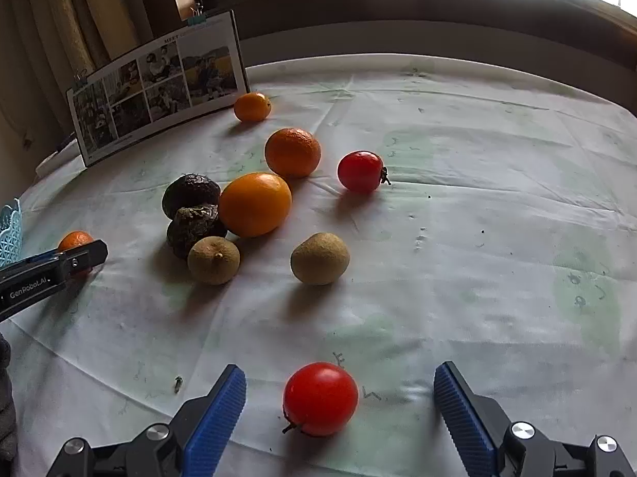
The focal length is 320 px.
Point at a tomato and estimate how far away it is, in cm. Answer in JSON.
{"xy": [320, 398], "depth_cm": 10.2}
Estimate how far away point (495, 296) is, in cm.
14.1
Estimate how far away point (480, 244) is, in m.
0.161
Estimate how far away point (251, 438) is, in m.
0.116
